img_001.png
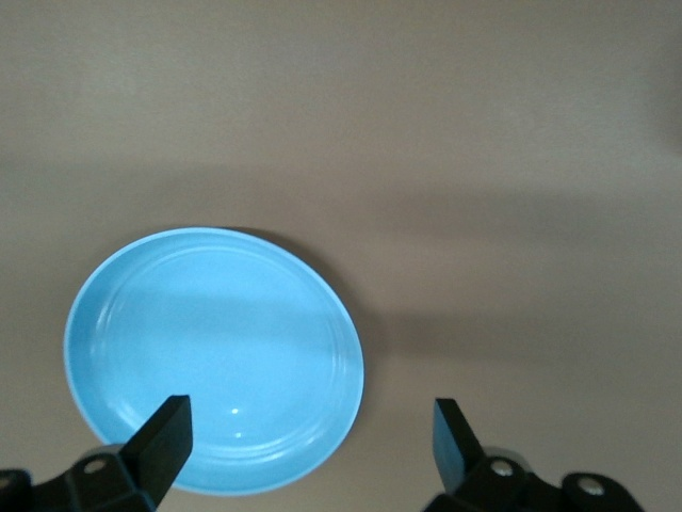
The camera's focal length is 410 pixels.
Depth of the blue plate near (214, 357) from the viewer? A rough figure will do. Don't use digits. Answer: Twenty-nine centimetres
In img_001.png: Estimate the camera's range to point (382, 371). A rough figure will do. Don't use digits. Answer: Thirty centimetres
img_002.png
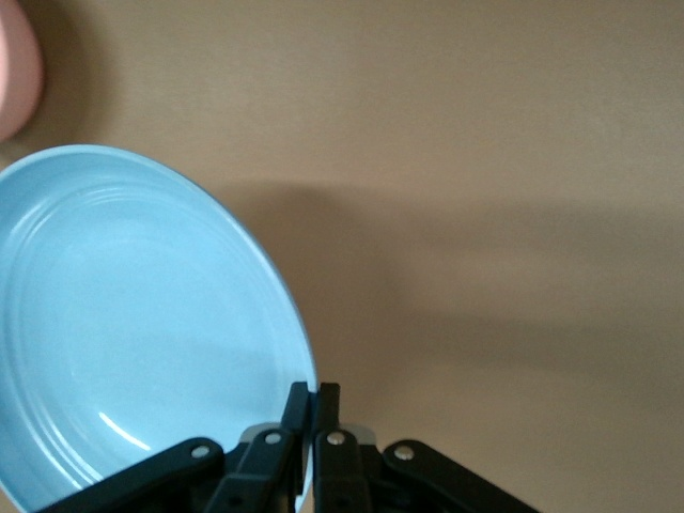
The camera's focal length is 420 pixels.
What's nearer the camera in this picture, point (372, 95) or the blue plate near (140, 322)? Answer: The blue plate near (140, 322)
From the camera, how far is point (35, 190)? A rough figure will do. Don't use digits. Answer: Fifteen centimetres
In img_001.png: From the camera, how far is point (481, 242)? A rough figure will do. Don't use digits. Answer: Twenty-seven centimetres
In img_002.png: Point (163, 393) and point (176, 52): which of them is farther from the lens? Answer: Point (176, 52)
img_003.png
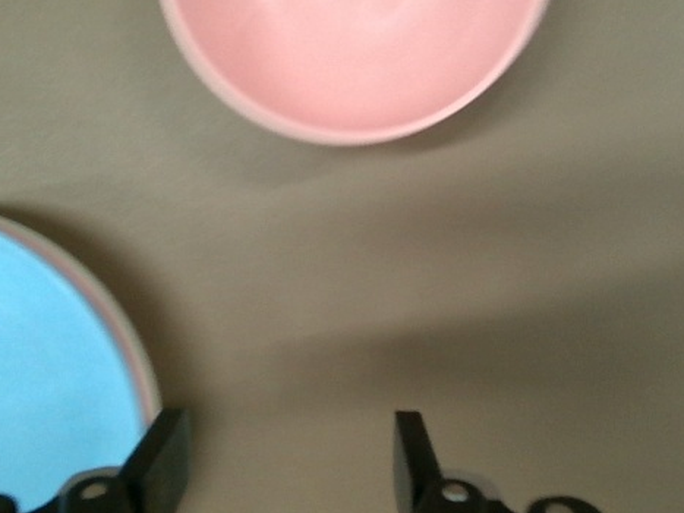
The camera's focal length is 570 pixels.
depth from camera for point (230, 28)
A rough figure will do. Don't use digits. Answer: Twenty-one centimetres
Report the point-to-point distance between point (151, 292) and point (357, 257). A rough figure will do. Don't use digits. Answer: Ten centimetres
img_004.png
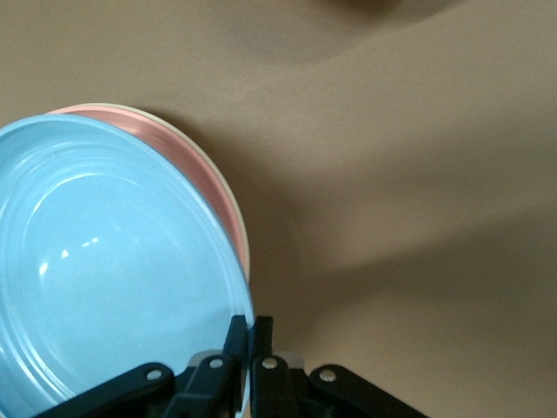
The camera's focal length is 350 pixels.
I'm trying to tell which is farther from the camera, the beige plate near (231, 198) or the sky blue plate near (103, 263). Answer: The beige plate
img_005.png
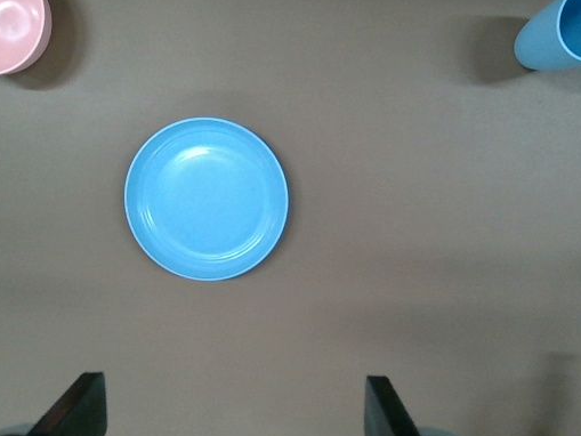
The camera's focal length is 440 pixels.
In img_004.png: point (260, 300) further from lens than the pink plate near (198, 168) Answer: Yes
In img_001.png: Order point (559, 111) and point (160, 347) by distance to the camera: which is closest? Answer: Point (559, 111)
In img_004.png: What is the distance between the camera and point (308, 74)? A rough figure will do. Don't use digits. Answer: Twenty-two centimetres
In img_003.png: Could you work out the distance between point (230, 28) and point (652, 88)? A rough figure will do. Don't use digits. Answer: Eighteen centimetres
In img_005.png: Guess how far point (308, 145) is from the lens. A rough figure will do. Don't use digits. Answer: Fifty-five centimetres
